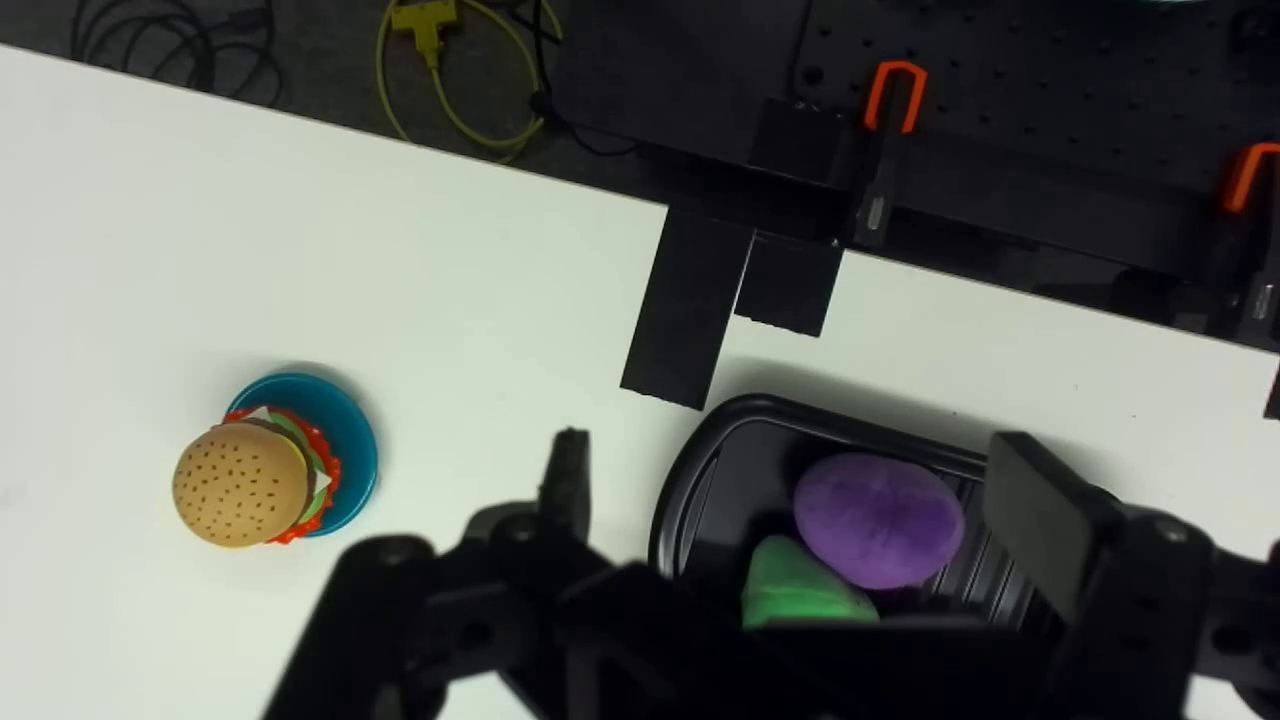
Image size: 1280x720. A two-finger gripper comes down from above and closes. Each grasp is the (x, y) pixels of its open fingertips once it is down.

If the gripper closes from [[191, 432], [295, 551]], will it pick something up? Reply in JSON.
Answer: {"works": true}

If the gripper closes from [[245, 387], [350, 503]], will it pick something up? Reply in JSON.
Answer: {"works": false, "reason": "slips"}

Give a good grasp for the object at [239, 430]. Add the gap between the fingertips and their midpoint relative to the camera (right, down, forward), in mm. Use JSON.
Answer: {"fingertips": [[209, 416], [299, 543]], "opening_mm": 88, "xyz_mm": [-220, 66, 416]}

